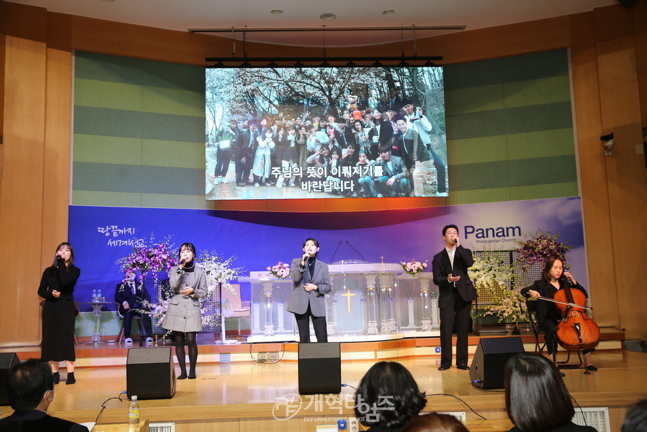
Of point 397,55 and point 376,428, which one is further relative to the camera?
point 397,55

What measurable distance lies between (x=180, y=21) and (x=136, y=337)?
5.19 metres

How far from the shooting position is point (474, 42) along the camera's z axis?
9.58 meters

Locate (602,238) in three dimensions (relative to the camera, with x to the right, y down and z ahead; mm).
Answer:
(4418, 358, 8555)

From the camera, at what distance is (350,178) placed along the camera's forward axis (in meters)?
8.94

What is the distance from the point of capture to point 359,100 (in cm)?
915

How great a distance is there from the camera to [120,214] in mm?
8773

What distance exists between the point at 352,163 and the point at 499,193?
2.65 metres

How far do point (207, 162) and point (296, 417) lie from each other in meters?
5.46

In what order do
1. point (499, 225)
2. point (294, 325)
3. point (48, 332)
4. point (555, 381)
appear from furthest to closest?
point (499, 225) > point (294, 325) > point (48, 332) > point (555, 381)

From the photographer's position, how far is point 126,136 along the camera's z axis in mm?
9008

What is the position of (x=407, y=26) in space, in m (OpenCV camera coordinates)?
(1.46, -3.28, 9.36)

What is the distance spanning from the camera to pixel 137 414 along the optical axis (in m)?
4.03

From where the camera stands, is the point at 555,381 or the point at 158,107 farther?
the point at 158,107

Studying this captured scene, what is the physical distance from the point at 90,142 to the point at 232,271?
10.5 feet

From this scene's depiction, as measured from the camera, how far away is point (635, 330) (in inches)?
323

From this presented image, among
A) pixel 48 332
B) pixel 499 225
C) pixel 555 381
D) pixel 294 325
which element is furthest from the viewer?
pixel 499 225

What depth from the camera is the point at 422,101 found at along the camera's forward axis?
9109 millimetres

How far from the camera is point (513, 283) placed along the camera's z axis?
26.9 feet

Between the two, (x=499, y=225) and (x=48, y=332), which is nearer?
(x=48, y=332)

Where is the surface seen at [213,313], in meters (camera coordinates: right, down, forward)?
(-1.73, 1.53, 8.46)

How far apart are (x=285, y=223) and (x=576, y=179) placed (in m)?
5.04

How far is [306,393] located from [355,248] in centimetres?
550
